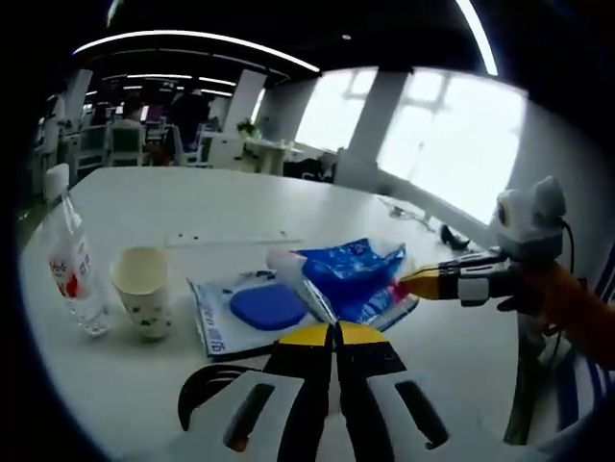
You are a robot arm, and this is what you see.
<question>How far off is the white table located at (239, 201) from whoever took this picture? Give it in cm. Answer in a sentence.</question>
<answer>The depth of the white table located at (239, 201) is 54 cm.</answer>
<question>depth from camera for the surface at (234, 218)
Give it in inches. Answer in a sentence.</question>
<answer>From the lens, the surface at (234, 218) is about 17 in away.</answer>
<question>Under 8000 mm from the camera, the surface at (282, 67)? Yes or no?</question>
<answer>yes</answer>
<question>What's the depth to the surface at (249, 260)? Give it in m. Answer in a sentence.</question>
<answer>From where the picture was taken, the surface at (249, 260) is about 0.33 m away.</answer>
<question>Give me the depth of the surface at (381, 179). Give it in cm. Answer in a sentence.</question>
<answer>Relative to the camera, the surface at (381, 179) sits at a depth of 264 cm.</answer>
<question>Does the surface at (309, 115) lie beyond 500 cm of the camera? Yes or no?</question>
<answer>no</answer>
